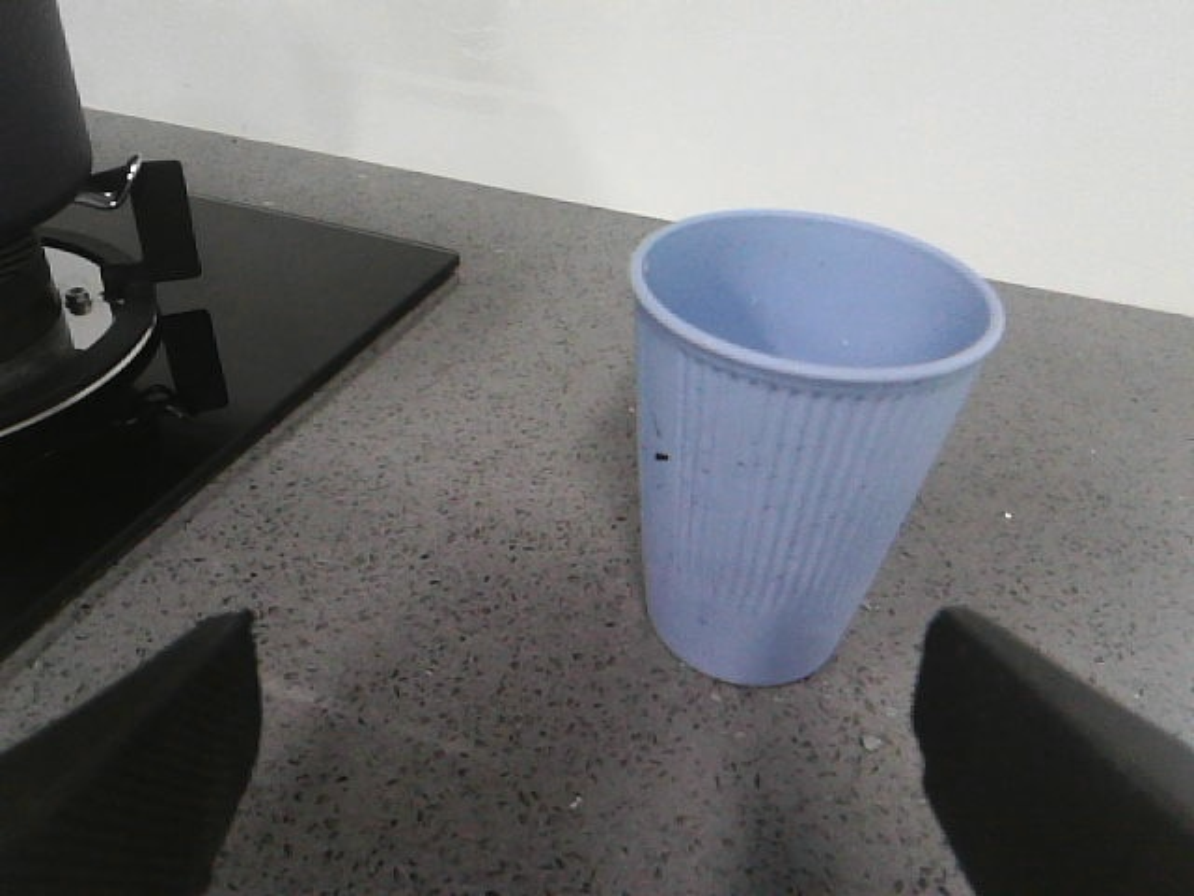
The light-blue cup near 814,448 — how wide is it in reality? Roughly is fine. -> 0.07 m
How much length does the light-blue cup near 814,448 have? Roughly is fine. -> 0.12 m
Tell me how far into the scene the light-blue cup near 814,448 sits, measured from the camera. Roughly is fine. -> 0.18 m
